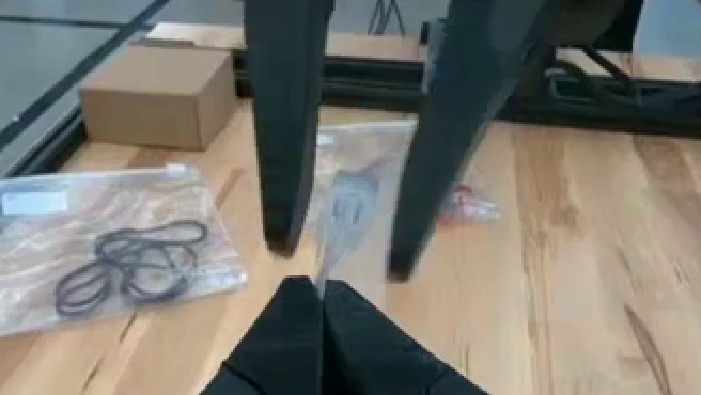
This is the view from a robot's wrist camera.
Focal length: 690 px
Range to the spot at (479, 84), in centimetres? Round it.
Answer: 11 cm
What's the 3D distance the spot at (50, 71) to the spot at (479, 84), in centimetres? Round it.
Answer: 275 cm
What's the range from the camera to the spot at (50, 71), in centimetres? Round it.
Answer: 255 cm
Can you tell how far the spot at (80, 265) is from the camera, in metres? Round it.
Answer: 0.44 m
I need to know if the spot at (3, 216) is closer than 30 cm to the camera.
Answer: no
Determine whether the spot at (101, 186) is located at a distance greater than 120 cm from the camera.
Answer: no
